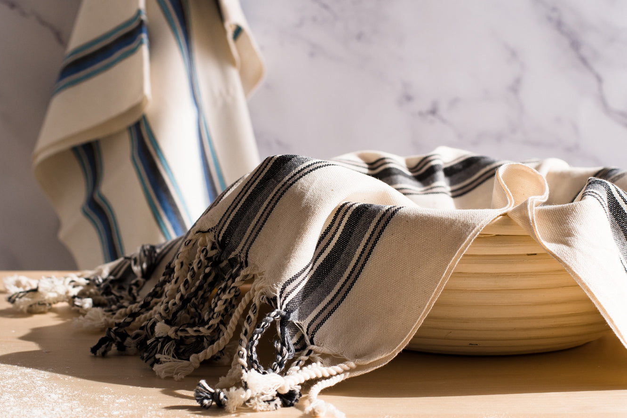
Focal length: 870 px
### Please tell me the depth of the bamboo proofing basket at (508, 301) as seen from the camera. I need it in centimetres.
The depth is 82.1 centimetres.

